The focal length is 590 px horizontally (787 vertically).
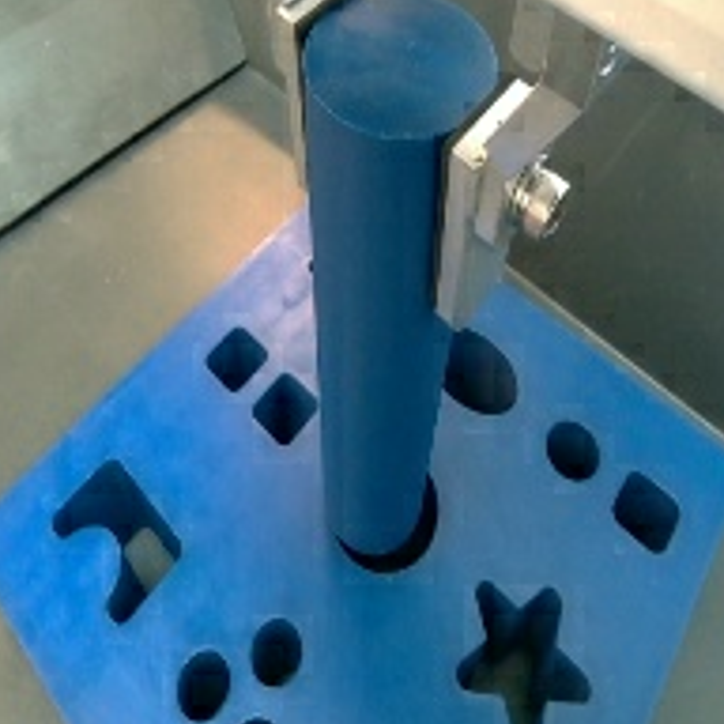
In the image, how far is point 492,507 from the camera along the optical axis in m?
0.239

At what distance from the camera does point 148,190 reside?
405 millimetres

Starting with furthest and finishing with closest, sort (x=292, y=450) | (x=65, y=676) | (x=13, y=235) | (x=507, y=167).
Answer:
(x=13, y=235)
(x=292, y=450)
(x=65, y=676)
(x=507, y=167)

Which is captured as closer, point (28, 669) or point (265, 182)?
point (28, 669)

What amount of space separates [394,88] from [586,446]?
0.621ft

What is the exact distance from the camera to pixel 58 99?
40.4 centimetres

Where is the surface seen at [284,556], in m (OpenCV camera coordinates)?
(-0.030, 0.056, 0.229)

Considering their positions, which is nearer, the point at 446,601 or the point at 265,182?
the point at 446,601

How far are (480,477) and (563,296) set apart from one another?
144mm

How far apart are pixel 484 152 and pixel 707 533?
0.631 feet

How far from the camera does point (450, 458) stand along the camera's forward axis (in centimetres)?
24.9

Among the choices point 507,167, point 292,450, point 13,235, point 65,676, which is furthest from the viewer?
point 13,235

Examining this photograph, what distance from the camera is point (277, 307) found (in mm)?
289

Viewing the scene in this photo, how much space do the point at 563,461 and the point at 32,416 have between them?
0.277 metres

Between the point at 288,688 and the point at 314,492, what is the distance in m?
0.058

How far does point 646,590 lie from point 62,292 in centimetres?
33.8

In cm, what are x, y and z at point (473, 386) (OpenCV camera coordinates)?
(5.7, 0.9, 30.2)

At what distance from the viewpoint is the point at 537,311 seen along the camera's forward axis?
0.286 m

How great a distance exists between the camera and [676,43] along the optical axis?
7.2 centimetres

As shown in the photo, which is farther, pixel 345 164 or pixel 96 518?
pixel 96 518

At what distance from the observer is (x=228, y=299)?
0.292 m

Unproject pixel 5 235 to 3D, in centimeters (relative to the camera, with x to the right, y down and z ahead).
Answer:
(-23.6, -6.3, 38.5)

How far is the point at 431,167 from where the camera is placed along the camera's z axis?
10.8 cm
